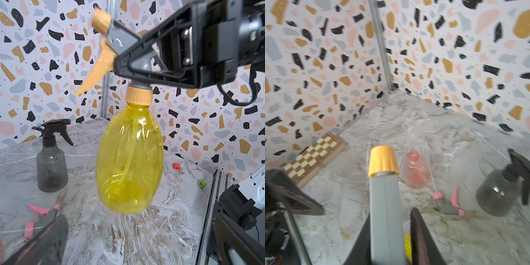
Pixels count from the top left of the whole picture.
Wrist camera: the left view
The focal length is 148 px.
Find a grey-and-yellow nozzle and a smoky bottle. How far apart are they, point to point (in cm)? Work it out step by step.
Grey-and-yellow nozzle: pixel (116, 43), depth ≈ 13.1 cm
Smoky bottle: pixel (52, 160), depth ≈ 39.6 cm
Offset in the image plane ≈ 25.6 cm
Depth offset = 39.6 - 13.1 = 26.5 cm
Distance = √(offset in the image plane² + depth offset²) = √(25.6² + 26.5²) = 36.8 cm
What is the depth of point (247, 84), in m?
0.54
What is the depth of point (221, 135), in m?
0.65
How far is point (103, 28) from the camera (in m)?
0.13
